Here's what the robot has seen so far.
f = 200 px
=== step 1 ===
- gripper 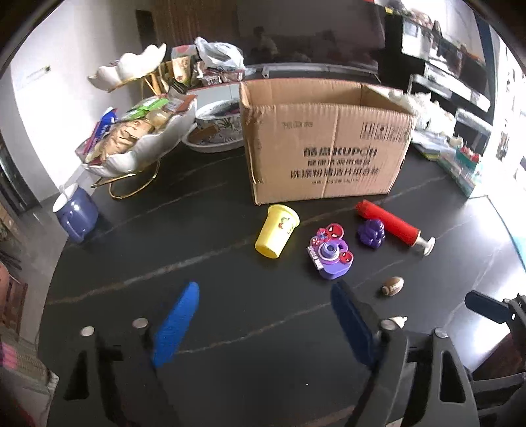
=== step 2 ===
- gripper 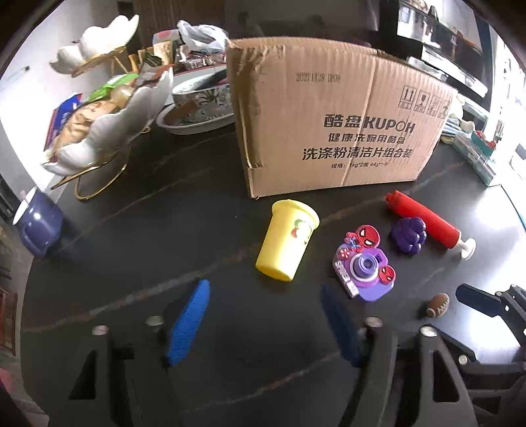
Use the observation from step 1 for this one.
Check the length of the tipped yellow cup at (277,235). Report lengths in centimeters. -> About 6.5 centimeters.
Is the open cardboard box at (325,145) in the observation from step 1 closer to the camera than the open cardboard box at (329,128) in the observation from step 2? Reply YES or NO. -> NO.
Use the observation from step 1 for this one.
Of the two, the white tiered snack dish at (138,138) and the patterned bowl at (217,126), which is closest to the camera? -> The white tiered snack dish.
